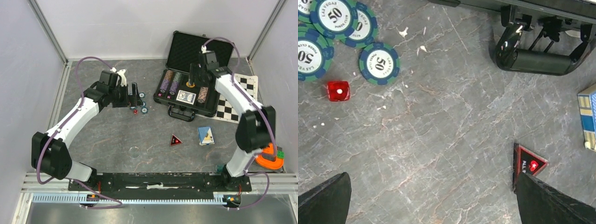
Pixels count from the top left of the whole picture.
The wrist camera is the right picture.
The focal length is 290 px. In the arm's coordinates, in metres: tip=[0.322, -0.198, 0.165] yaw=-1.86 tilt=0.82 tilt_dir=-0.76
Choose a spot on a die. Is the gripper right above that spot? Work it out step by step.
Die: at (337, 91)
Going straight down, the gripper lands at: (366, 138)
Offset right in the image ≈ -0.027 m
Offset up in the image ≈ 0.046 m
Image right, in the arm's axes = (cos(yaw), sin(yaw)) = (cos(-1.86), sin(-1.86)) = (-0.285, -0.958)
Image up, in the arm's axes = (-sin(yaw), cos(yaw)) = (0.958, -0.285)
Move = offset right × image right + offset up × image up = -0.027 × (-0.285, -0.958) + 0.046 × (0.958, -0.285) = (0.052, 0.013) m
New position = tip + move = (0.322, -0.198) + (0.052, 0.013) = (0.374, -0.185) m
Length of the move = √(0.052² + 0.013²) = 0.054 m
Lined up (within 0.02 m)? 0.054 ≥ 0.02, so no
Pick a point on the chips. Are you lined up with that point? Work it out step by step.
Chips: at (330, 29)
Going straight down, the gripper lands at: (366, 138)
Offset right in the image ≈ -0.030 m
Offset up in the image ≈ 0.100 m
Image right, in the arm's axes = (cos(yaw), sin(yaw)) = (cos(-1.86), sin(-1.86)) = (-0.285, -0.958)
Image up, in the arm's axes = (-sin(yaw), cos(yaw)) = (0.958, -0.285)
Move = offset right × image right + offset up × image up = -0.030 × (-0.285, -0.958) + 0.100 × (0.958, -0.285) = (0.104, 0.000) m
New position = tip + move = (0.322, -0.198) + (0.104, 0.000) = (0.426, -0.198) m
Length of the move = √(0.104² + 0.000²) = 0.104 m
Lined up (within 0.02 m)? 0.104 ≥ 0.02, so no
